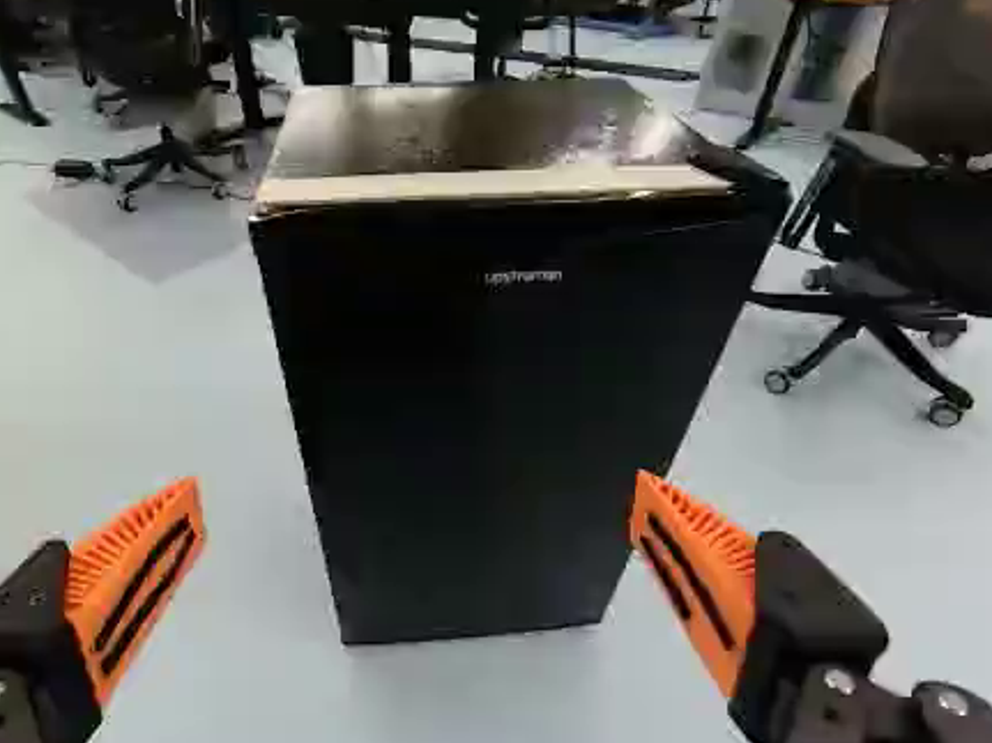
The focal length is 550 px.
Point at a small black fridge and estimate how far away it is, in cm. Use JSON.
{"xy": [512, 267], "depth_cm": 48.9}
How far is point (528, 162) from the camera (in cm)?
54.1
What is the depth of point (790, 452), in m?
1.270
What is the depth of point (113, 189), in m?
2.524
